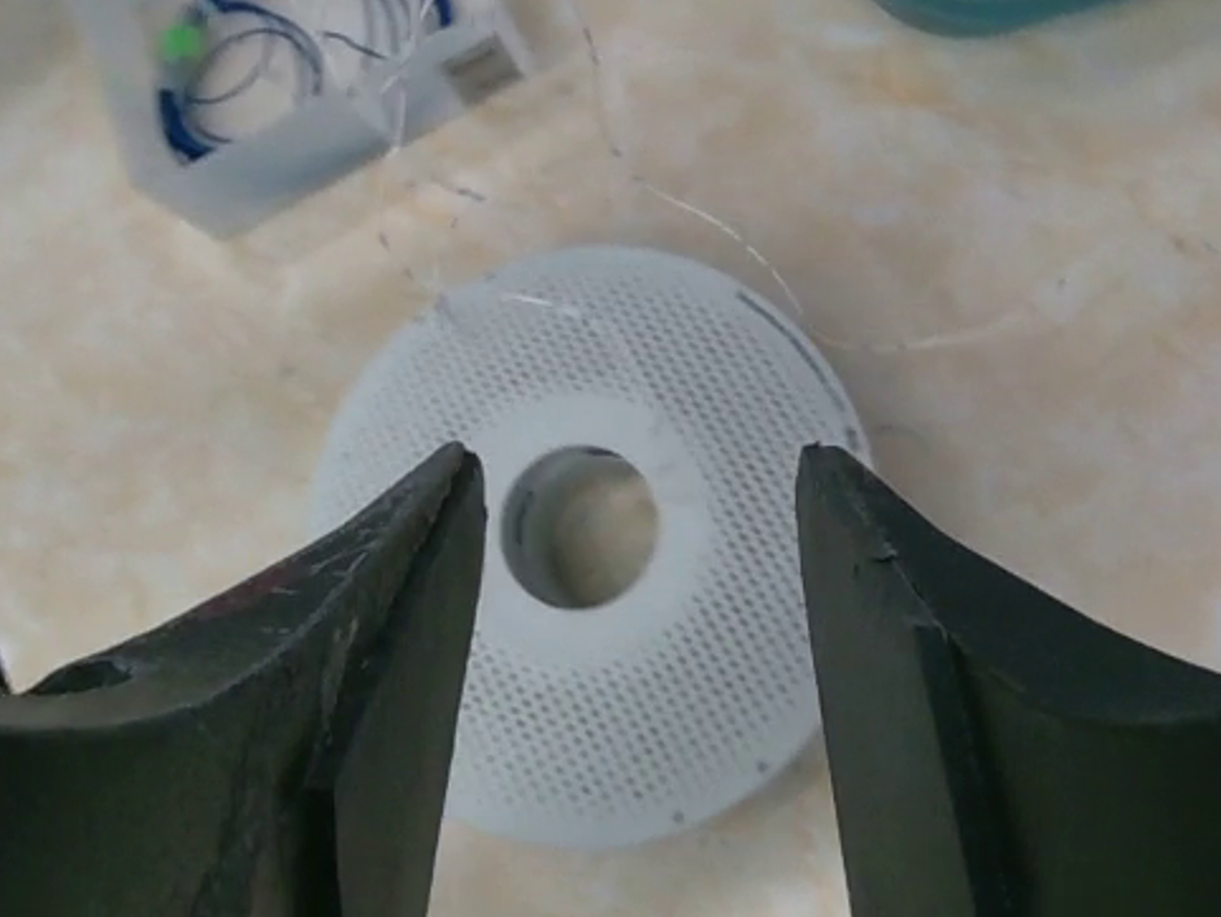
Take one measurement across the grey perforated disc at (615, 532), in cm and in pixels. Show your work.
True size ≈ 19.3 cm
Edges: (496, 273), (737, 798)
Size in the image = √((737 − 496)² + (798 − 273)²) = 578 px
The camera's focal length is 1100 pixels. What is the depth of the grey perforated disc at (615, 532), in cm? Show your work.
Distance from the camera = focal length × true size ÷ size in the image = 1100 × 19.3 ÷ 578 = 36.7 cm
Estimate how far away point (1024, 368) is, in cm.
42.2
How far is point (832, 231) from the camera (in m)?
0.45
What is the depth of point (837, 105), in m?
0.47
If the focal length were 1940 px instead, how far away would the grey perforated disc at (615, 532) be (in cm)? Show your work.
Distance from the camera = focal length × true size ÷ size in the image = 1940 × 19.3 ÷ 578 = 64.8 cm
